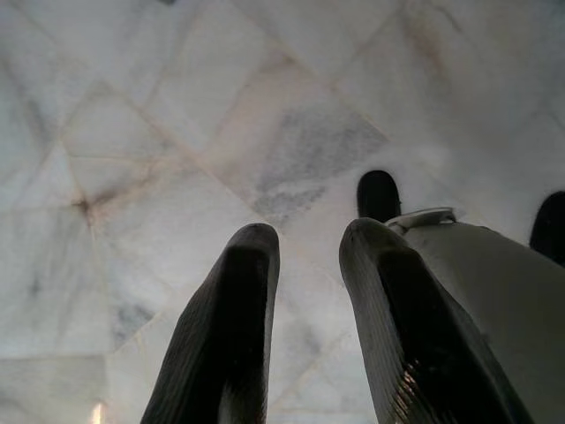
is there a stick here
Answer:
no
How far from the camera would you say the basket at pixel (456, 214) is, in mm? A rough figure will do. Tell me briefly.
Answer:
I can't find the basket in this picture.
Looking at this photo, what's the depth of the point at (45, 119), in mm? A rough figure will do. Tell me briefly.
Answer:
About 736 mm.
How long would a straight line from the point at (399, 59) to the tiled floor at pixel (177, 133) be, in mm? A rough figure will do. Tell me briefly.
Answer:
About 416 mm, straight-line.
